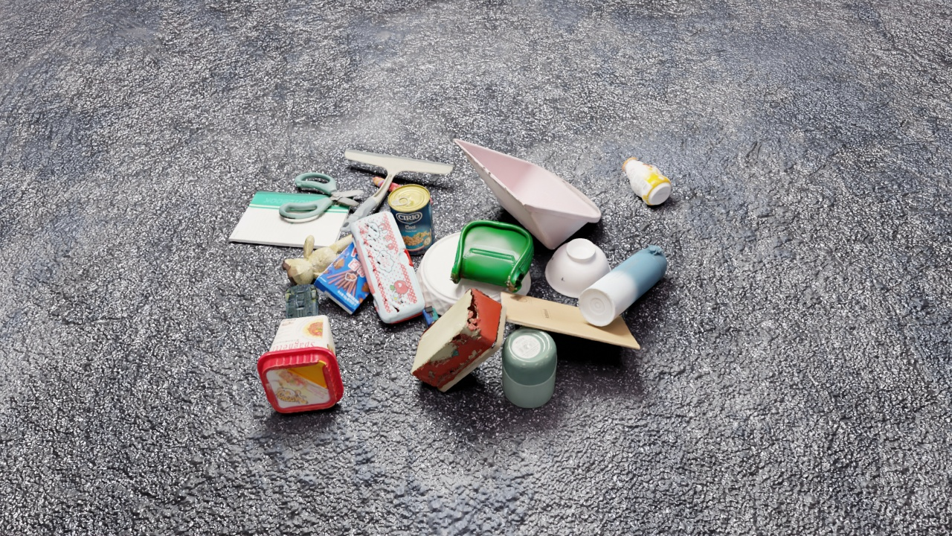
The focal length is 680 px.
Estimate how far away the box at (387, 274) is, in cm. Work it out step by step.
Endpoints: (371, 214), (406, 320)
Actual span ≈ 19.2 cm
Span in the image = √((406 - 371)² + (320 - 214)²) = 112 px
Distance = focal length × actual span / span in the image = 680 × 19.2 / 112 = 116.6 cm
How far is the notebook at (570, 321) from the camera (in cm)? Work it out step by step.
Endpoints: (503, 306), (631, 333)
Actual span ≈ 20.5 cm
Span in the image = √((631 - 503)² + (333 - 306)²) = 131 px
Distance = focal length × actual span / span in the image = 680 × 20.5 / 131 = 106.4 cm
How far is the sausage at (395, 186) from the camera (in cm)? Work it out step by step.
Endpoints: (371, 179), (433, 200)
Actual span ≈ 13.2 cm
Span in the image = √((433 - 371)² + (200 - 179)²) = 65 px
Distance = focal length × actual span / span in the image = 680 × 13.2 / 65 = 138.1 cm
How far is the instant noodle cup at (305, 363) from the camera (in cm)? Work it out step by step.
Endpoints: (300, 317), (300, 412)
Actual span ≈ 14.7 cm
Span in the image = 412 - 317 = 95 px
Distance = focal length × actual span / span in the image = 680 × 14.7 / 95 = 105.2 cm
